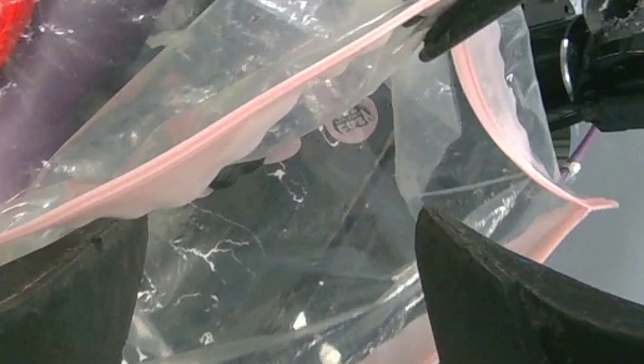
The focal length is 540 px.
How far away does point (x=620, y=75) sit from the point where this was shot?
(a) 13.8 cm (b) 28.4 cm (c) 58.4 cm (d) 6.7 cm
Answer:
b
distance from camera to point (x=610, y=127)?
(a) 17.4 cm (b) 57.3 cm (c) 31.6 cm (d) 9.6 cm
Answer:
c
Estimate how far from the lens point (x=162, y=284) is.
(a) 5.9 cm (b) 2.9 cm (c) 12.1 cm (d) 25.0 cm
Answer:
d
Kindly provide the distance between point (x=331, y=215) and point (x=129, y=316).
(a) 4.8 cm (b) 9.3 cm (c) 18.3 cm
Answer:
c
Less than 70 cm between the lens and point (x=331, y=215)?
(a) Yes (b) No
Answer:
a
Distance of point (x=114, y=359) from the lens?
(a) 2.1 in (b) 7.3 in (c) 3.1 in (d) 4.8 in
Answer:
d
